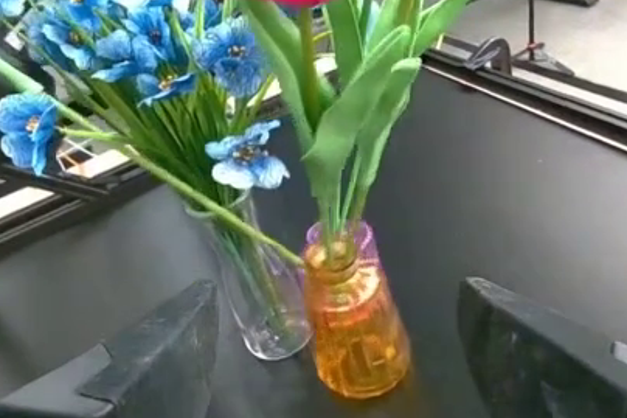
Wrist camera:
Question: As seen from the camera, a string stretched from the gripper to the green leaf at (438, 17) would run in which direction, left or right?
Answer: right

Question: Swinging the camera right or left: which one points it more away from the green leaf?
Answer: left

Question: If the image is read out row by row starting from the top, is the green leaf reached before the amber vase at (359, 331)?
Answer: yes

Question: Which is safer from a crop that removes the bottom part of the photo, the amber vase or the green leaf?
Answer: the green leaf

